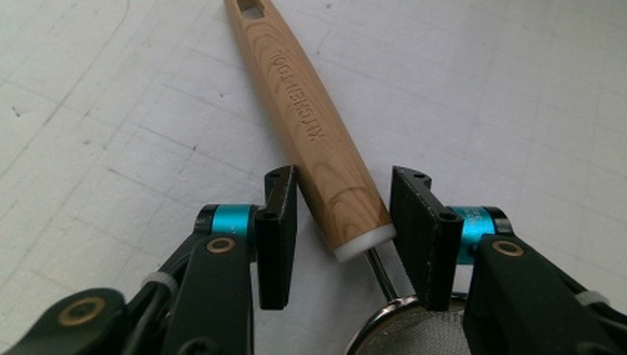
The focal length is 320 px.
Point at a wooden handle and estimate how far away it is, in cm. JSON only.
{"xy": [336, 182], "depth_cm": 9.9}
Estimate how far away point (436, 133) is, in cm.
12.8
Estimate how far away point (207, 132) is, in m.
0.12
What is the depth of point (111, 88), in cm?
12.7
